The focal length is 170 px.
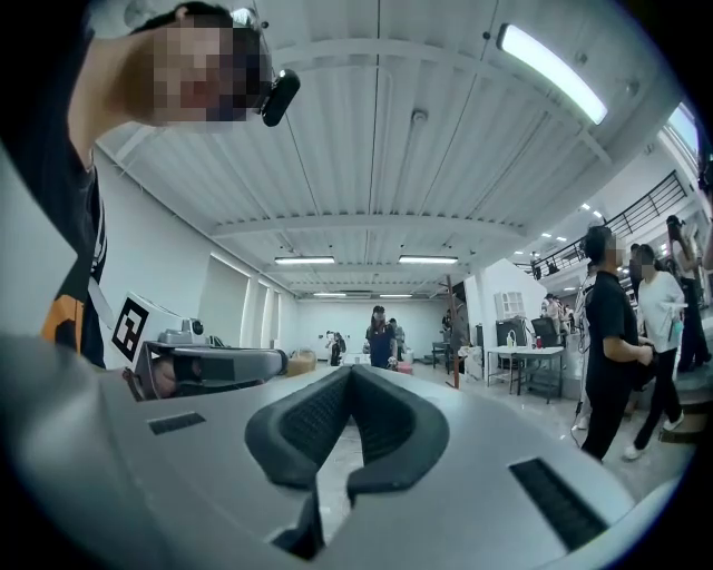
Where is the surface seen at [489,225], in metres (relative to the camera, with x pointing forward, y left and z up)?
(2.213, -2.194, 0.878)

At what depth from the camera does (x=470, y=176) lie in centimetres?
148.6

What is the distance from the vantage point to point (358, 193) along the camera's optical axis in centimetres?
190.5

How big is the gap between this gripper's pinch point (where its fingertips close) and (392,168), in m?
1.92

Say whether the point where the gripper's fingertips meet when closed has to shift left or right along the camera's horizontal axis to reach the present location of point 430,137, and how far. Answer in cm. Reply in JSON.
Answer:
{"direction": "right", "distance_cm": 68.8}

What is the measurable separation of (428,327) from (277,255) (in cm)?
527.1

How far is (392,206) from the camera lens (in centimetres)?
211.3

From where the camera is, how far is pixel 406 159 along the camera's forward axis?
1421mm

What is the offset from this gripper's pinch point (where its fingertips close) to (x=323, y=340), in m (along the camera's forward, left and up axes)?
(5.141, 1.009, -1.944)

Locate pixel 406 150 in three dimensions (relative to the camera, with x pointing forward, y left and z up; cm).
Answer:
(132.2, -49.0, 122.4)

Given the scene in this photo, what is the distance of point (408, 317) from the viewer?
18.282 feet

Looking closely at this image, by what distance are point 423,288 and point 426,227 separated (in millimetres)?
3471

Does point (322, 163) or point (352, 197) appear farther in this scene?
point (352, 197)

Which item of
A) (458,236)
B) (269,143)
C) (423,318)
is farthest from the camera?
(423,318)

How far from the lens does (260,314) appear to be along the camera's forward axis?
4.27 meters

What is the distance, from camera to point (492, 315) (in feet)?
10.77

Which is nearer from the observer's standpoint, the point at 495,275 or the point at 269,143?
the point at 269,143

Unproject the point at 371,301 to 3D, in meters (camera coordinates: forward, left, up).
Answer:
(5.477, -0.560, -0.723)

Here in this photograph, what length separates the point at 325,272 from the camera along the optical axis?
4035mm

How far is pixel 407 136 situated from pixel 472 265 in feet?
12.28

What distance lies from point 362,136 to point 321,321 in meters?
5.04

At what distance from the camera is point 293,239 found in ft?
9.68

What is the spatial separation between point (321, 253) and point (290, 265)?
105.6 cm

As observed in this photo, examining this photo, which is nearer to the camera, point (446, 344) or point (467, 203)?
point (467, 203)

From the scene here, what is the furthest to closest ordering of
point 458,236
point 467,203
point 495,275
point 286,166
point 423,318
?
point 423,318 → point 495,275 → point 458,236 → point 467,203 → point 286,166

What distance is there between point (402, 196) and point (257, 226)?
213.0cm

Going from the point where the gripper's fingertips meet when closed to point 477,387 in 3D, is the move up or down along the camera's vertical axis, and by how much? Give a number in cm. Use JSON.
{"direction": "down", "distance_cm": 213.2}
